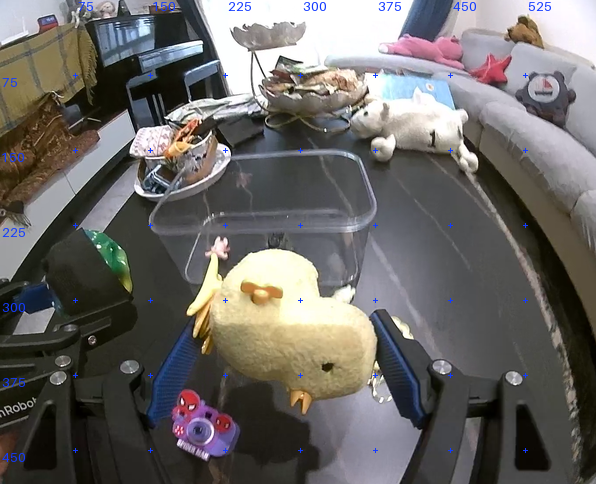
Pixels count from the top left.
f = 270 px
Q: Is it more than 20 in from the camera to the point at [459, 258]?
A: No
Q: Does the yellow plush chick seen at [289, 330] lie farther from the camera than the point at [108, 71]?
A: No
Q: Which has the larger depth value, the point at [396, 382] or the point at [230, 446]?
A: The point at [230, 446]
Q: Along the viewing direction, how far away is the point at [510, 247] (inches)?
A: 12.7 in
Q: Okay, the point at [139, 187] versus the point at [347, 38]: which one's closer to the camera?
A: The point at [139, 187]
